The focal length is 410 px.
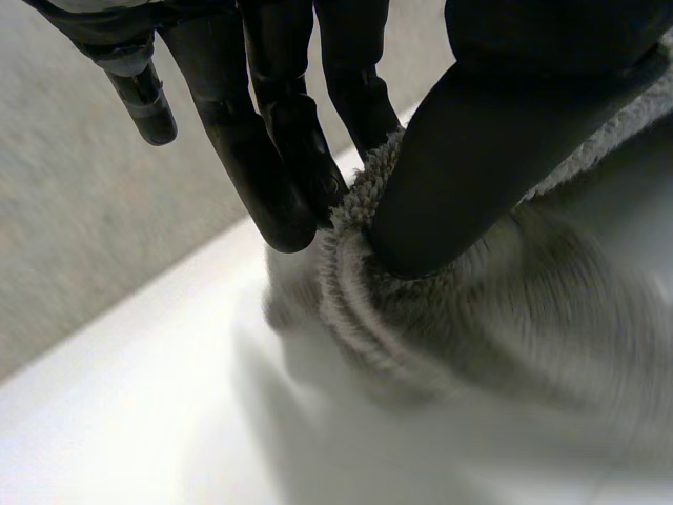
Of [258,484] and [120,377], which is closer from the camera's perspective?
[258,484]

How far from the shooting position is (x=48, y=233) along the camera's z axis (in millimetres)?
506

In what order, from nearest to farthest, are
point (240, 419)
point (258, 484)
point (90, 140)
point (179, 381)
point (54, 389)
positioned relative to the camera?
point (258, 484)
point (240, 419)
point (179, 381)
point (54, 389)
point (90, 140)

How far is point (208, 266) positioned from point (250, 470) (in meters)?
0.333

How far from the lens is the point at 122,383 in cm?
36.1

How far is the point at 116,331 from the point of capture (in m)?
0.476

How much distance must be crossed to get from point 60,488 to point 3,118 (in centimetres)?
41.2

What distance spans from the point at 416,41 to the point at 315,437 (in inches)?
26.45

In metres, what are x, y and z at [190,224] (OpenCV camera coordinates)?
(-0.207, -0.044, 0.583)

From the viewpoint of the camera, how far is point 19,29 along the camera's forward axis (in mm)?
453

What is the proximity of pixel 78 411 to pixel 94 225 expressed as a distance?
261 mm

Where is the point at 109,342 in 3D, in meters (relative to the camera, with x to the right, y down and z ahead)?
(-0.253, 0.096, 0.456)

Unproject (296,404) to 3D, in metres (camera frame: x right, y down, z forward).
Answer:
(-0.024, 0.087, 0.242)

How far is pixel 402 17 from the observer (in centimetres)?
66.6

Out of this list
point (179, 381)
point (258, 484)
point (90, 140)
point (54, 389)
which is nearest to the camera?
point (258, 484)

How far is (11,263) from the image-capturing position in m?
0.495

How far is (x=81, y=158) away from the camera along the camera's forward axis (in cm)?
50.5

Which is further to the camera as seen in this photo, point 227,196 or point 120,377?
point 227,196

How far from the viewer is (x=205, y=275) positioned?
491mm

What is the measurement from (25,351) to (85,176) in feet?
0.777

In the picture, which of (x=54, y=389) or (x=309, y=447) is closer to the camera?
(x=309, y=447)

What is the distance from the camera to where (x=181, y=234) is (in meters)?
0.579

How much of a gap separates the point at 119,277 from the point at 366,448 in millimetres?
474
